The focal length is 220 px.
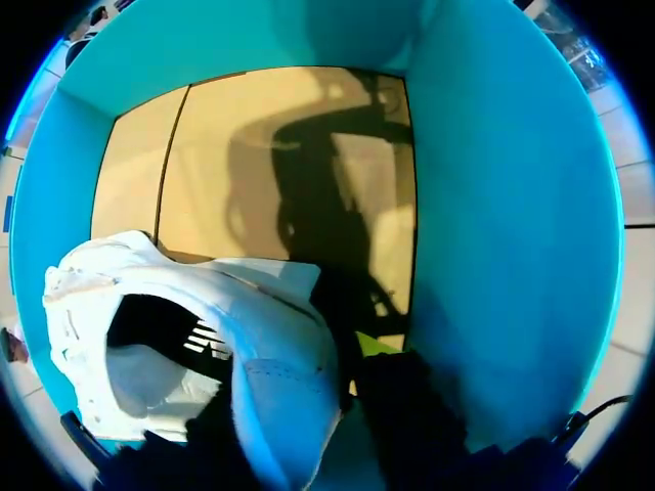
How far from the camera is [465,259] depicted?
0.289 feet

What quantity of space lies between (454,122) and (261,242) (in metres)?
0.144

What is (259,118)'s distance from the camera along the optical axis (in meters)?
0.145

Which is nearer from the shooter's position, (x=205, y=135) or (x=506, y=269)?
(x=506, y=269)

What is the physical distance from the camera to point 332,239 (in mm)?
146

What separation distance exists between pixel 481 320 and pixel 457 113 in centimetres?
10.3

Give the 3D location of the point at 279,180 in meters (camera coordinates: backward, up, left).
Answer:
(-0.145, 0.049, 0.032)

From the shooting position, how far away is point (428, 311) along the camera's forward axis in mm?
121

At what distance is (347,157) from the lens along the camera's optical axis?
0.145 meters

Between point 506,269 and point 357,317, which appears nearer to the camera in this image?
point 506,269

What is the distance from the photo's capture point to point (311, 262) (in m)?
0.146

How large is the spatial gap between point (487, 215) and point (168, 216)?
0.213m

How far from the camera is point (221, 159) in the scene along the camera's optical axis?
0.145 meters

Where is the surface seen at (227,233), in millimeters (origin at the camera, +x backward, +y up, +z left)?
(-145, 12, 71)

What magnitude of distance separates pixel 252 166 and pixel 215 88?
10.7cm

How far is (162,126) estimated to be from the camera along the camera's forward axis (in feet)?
0.471

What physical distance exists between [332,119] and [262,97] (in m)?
0.065

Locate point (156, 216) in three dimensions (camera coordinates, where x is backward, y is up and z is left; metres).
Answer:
(-0.144, 0.029, 0.148)

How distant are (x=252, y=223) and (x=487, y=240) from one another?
0.140 m

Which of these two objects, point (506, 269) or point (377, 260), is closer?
point (506, 269)

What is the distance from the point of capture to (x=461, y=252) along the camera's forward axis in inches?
3.61
